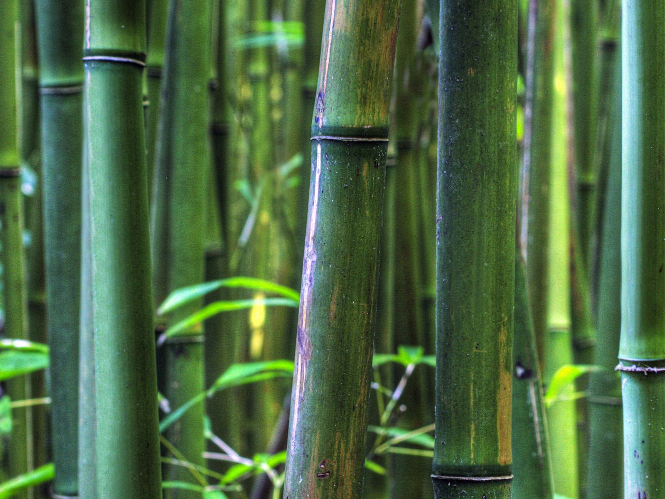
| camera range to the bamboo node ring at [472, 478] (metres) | 0.701 |
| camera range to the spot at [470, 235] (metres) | 0.694 |
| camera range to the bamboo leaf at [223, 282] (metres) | 0.895 |
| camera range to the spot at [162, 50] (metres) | 1.017 |
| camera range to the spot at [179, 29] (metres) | 0.977 |
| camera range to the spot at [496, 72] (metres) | 0.687 |
